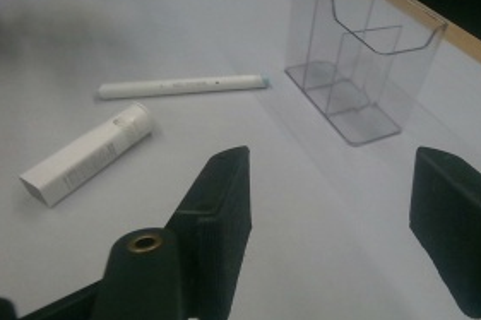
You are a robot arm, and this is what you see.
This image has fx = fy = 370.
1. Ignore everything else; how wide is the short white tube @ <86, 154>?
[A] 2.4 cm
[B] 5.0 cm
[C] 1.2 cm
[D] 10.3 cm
A
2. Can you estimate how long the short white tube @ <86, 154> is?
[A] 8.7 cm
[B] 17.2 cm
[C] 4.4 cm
A
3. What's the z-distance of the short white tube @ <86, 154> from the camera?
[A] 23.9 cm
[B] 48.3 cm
A
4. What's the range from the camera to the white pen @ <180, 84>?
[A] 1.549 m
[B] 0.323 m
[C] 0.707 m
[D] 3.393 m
B
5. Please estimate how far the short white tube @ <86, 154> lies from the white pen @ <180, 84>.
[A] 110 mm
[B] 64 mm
A
